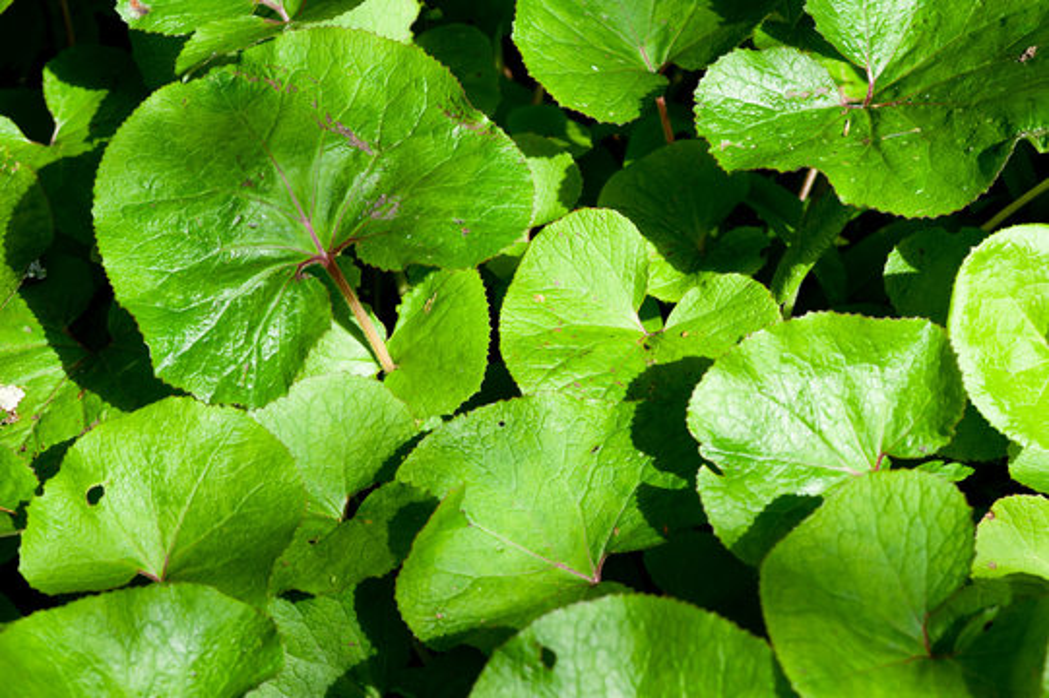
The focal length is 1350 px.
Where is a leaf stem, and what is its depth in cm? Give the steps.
Pixel: (361, 315)
Edges: (326, 256), (392, 371)
Span in the image = √((392 − 326)² + (371 − 256)²) = 133 px
Actual span ≈ 5.5 cm
Distance from the camera = focal length × actual span / span in the image = 1350 × 5.5 / 133 = 55.8 cm
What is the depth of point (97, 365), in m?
0.607
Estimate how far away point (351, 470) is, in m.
0.538
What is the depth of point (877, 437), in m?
0.497
